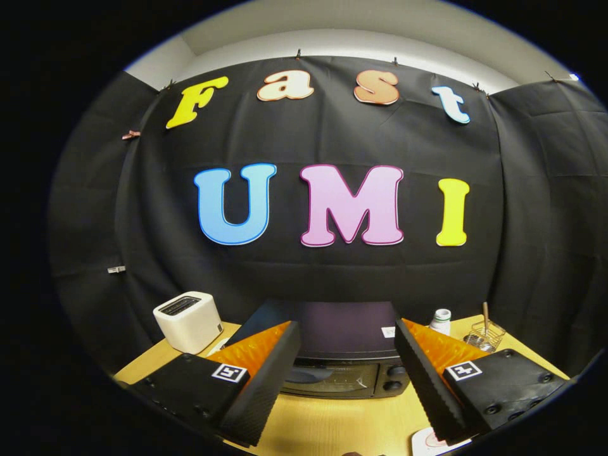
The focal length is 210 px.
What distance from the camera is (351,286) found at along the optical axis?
691 mm

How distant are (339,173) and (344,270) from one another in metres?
0.387

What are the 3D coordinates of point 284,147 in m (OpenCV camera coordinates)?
(-0.086, -0.336, 0.709)

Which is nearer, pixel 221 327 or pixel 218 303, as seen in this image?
pixel 221 327

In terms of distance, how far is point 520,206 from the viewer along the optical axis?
1.855 feet

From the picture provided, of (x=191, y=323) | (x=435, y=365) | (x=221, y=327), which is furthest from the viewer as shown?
(x=221, y=327)

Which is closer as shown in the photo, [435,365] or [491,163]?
[435,365]

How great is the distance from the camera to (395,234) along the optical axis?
0.679 m

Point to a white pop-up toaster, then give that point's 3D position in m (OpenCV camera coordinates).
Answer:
(188,320), at (-0.327, 0.268, 0.438)

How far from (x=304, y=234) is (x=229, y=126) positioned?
0.594 meters

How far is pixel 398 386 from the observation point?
22.8 cm

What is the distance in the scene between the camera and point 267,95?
0.715 meters

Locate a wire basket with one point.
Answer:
(492, 337)

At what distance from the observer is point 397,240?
2.228 ft

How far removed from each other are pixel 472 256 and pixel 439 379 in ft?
2.950

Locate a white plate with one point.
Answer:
[427, 442]

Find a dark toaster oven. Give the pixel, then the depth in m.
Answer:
[344,354], 0.253 m

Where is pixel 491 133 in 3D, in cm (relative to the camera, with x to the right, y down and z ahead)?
(94.1, -61.8, 64.2)

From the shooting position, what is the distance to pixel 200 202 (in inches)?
28.48

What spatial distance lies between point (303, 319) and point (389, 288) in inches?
17.03

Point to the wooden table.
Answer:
(332, 424)

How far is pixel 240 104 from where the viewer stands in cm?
71.6

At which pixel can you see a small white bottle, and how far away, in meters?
(442,321), 0.330 meters
